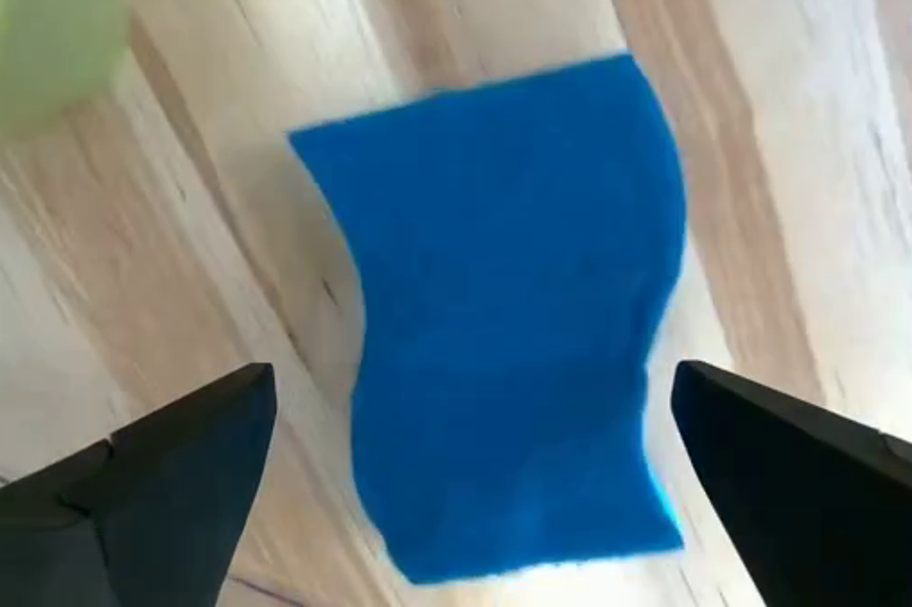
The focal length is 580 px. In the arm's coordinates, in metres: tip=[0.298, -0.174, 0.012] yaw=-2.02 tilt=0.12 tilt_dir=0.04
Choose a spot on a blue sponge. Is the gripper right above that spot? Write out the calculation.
Blue sponge: pixel (499, 185)
Going straight down, the gripper lands at: (483, 349)
Error right in the image ≈ 0.003 m
Error up in the image ≈ 0.036 m
Image right, in the arm's axes = (cos(yaw), sin(yaw)) = (cos(-2.02), sin(-2.02)) = (-0.434, -0.901)
Image up, in the arm's axes = (-sin(yaw), cos(yaw)) = (0.901, -0.434)
Move = error right × image right + error up × image up = 0.003 × (-0.434, -0.901) + 0.036 × (0.901, -0.434) = (0.031, -0.018) m
Goal = tip + move = (0.298, -0.174) + (0.031, -0.018) = (0.329, -0.192) m
Length of the move = √(0.031² + (-0.018)²) = 0.036 m
Lined up (within 0.02 m)? 0.036 ≥ 0.02, so no
